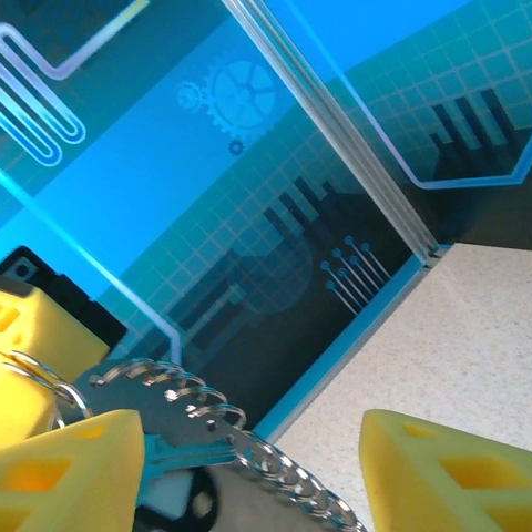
the key at (165, 459) lateral offset from the fingertips - Left: 24 millimeters
the key at (165, 459) along-axis offset from the fingertips - 20 millimeters
